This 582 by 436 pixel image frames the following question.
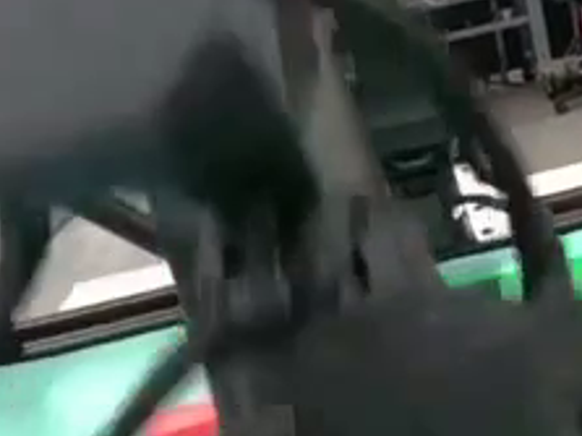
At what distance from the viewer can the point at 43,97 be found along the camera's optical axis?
0.364ft

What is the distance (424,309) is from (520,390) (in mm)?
19

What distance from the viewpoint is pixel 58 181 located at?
114 mm

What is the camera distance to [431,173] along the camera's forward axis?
2.081ft

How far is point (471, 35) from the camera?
159.39 inches

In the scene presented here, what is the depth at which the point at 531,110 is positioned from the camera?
3961 mm

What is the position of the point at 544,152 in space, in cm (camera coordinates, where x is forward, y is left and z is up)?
(334.7, -103.1, 26.6)

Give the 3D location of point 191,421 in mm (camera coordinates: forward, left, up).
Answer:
(504, 58, -121)

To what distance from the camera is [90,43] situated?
11.2 centimetres

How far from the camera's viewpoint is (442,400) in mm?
121

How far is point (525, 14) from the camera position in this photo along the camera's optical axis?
3942 mm

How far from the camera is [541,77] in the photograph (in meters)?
4.034

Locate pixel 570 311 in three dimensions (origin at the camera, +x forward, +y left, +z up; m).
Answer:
(0.126, -0.043, -0.014)

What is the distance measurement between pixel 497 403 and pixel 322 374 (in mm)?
27
